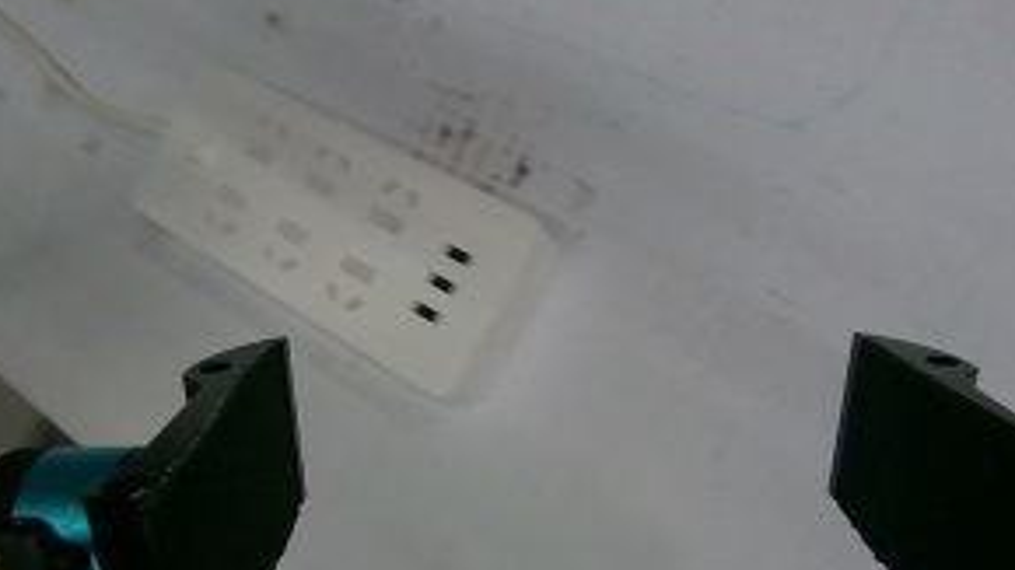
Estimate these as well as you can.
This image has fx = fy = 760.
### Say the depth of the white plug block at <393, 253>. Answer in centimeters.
33.7 cm

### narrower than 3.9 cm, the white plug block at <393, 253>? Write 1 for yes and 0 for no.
0

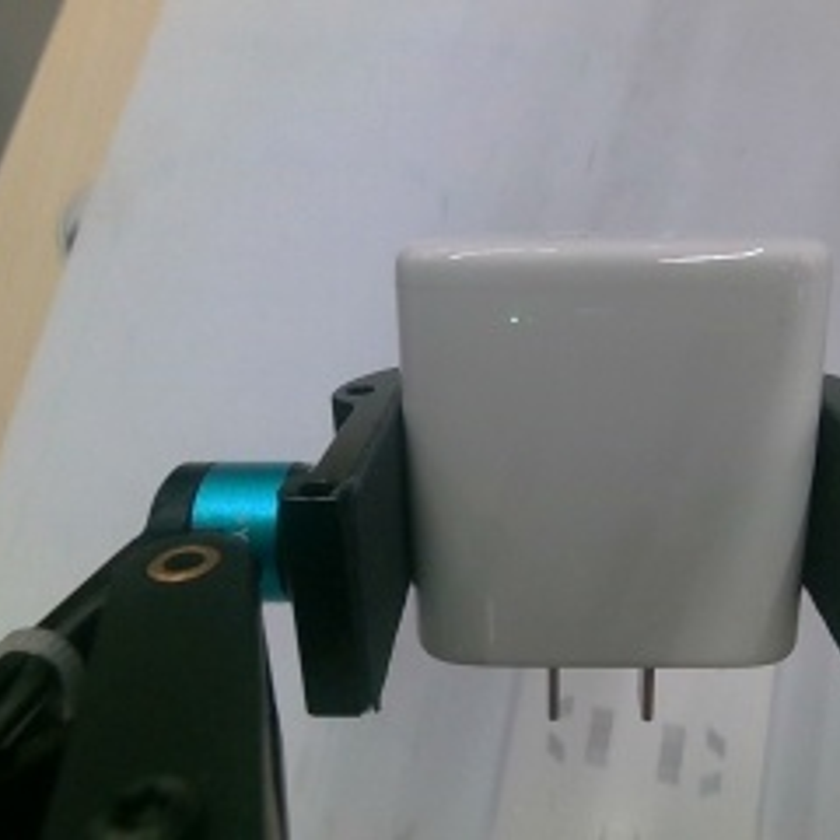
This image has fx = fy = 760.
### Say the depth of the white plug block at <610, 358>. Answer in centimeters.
8.8 cm

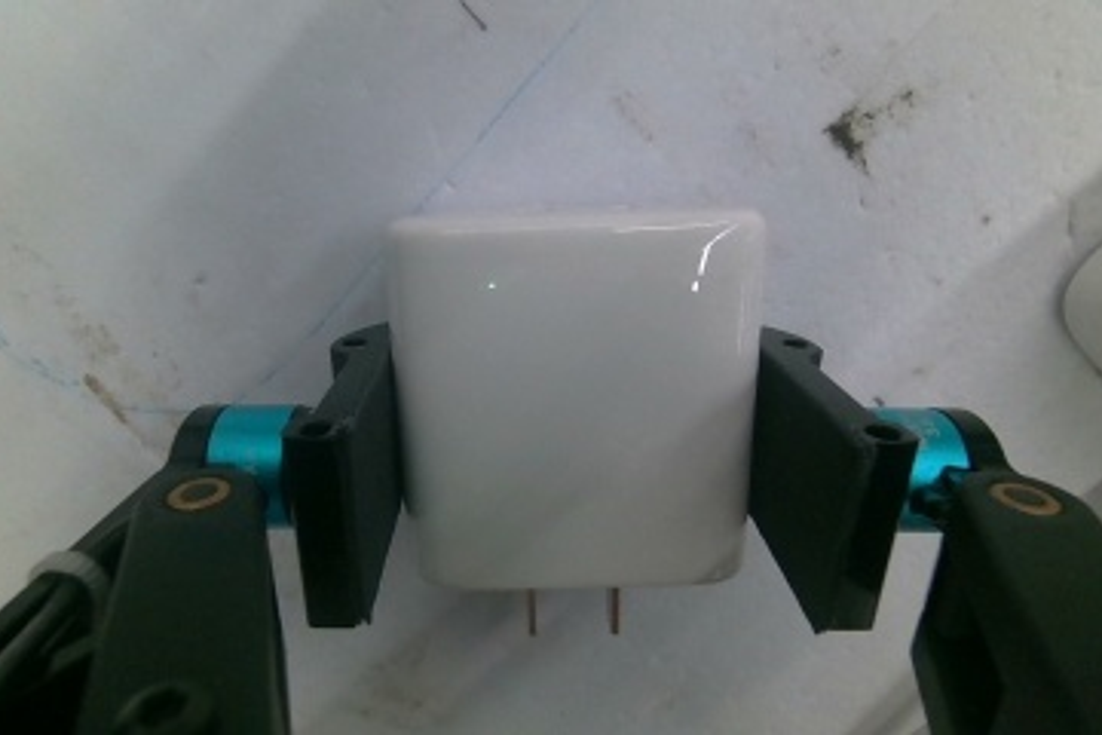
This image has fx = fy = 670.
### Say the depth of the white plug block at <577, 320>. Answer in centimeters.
7.5 cm

